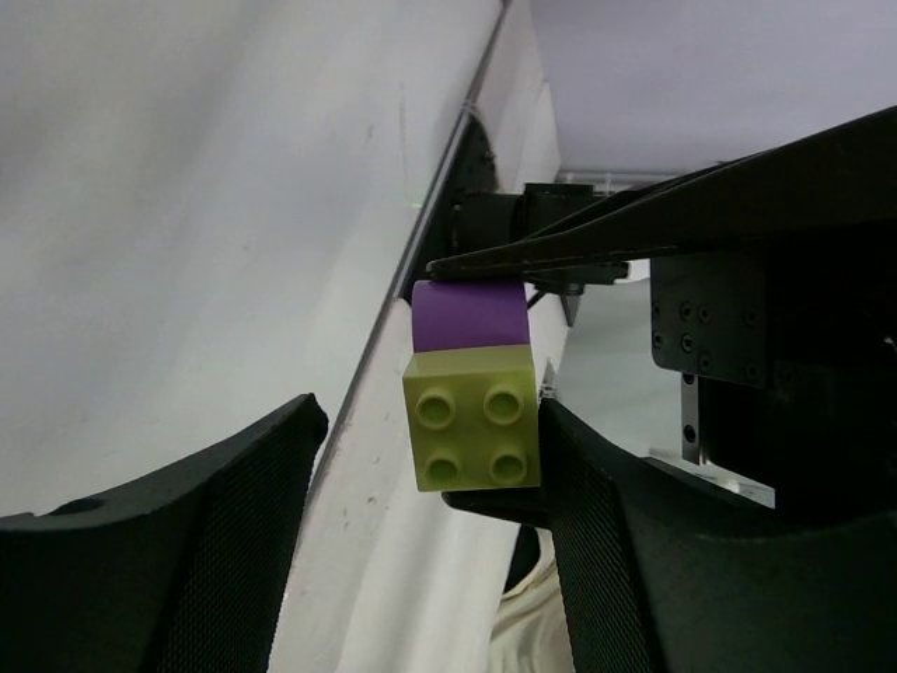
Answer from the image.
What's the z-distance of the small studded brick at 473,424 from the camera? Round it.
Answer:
About 13 cm.
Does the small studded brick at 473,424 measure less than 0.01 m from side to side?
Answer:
No.
